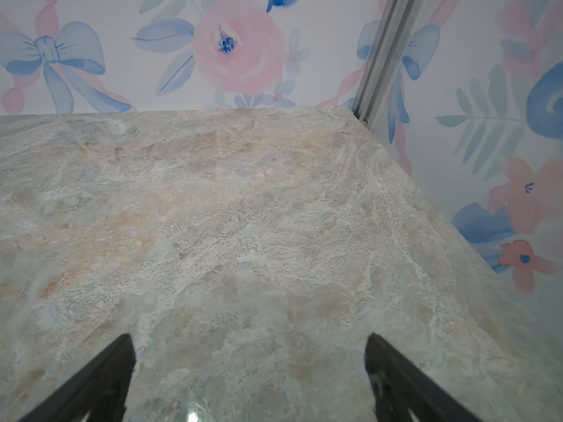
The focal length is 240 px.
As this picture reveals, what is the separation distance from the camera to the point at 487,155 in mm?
288

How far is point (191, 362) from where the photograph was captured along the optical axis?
15.4cm

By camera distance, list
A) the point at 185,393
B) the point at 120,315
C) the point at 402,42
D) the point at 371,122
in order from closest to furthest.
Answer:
the point at 185,393, the point at 120,315, the point at 402,42, the point at 371,122

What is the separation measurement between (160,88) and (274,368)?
404mm

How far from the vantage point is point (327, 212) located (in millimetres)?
266

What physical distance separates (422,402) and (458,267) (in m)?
0.214

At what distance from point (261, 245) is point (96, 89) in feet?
1.203

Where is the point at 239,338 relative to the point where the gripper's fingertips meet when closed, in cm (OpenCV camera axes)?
(-2.0, 3.6, 7.4)

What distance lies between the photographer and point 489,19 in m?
0.276

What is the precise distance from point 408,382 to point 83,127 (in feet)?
1.429

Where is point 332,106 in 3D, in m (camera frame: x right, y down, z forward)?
(0.091, -0.182, 0.456)

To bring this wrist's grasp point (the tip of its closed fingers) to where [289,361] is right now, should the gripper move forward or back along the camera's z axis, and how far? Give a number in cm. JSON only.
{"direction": "forward", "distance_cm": 7.0}

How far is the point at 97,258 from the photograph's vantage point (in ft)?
0.624

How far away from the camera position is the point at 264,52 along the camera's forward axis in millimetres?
374

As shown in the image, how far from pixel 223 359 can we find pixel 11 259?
0.201 m

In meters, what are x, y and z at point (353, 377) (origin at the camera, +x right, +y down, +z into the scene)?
(0.047, 0.104, 0.165)

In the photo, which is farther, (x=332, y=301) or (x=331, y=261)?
(x=331, y=261)

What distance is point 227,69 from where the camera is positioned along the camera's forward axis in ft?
1.232

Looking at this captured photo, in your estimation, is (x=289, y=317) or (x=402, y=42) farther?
(x=402, y=42)

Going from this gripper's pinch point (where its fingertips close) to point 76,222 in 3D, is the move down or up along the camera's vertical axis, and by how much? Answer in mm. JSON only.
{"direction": "up", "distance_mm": 40}

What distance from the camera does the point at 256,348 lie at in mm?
166

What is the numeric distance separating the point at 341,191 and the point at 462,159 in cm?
15.0

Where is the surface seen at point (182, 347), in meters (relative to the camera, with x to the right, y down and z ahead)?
(-0.070, 0.090, 0.159)

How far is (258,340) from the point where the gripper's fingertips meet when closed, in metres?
0.084

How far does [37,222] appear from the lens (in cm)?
20.4

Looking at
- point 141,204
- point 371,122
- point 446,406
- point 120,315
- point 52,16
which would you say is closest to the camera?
point 446,406

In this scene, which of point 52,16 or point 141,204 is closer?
point 141,204
